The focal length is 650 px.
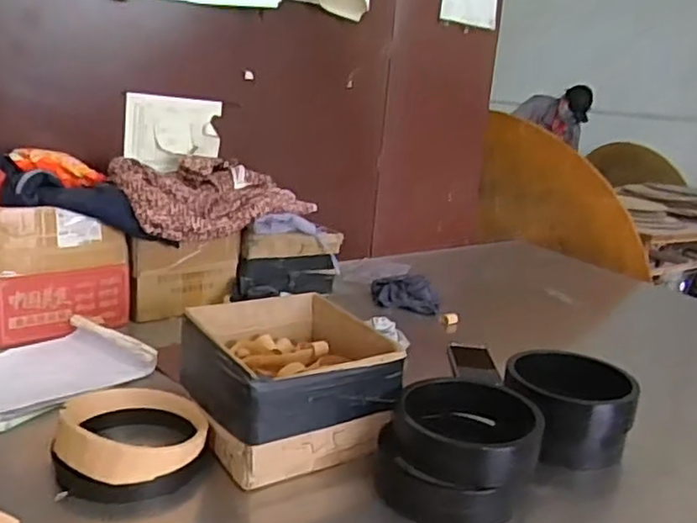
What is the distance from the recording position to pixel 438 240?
202.6 cm

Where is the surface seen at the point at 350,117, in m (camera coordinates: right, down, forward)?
(0.006, -0.377, 1.703)

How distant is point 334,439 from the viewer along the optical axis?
33.20 inches

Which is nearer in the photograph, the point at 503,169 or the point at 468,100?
the point at 468,100

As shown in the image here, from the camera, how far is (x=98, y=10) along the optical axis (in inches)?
49.75

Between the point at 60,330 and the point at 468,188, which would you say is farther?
the point at 468,188

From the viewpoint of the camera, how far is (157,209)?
115.7 centimetres

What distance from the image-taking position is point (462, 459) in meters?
0.78

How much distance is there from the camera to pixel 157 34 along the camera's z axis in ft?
4.36

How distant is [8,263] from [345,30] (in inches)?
37.19

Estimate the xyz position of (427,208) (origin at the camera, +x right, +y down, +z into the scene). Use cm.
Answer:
(23.7, -15.9, 196.4)

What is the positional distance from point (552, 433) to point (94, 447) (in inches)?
24.14

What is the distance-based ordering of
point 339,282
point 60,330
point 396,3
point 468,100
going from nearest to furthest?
point 60,330 < point 339,282 < point 396,3 < point 468,100

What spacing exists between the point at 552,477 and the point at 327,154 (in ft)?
3.41

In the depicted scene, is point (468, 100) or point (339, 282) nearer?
point (339, 282)

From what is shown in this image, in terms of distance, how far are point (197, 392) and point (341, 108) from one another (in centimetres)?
98.4

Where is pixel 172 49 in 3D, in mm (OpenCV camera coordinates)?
(-368, -443, 1359)

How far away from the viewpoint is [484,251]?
174.8 cm

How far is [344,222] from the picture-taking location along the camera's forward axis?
1.79 meters

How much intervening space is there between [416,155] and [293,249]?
63.1cm

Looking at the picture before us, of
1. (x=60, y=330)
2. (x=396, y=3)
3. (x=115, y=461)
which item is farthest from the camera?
(x=396, y=3)

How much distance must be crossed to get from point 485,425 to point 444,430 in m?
0.06

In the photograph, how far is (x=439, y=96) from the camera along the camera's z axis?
6.100 feet
